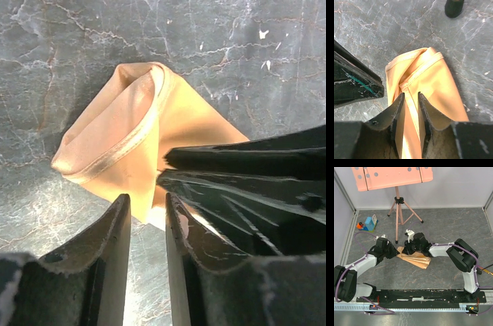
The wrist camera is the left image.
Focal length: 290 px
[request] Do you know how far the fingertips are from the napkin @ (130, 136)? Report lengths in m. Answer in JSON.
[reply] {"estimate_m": 0.034}
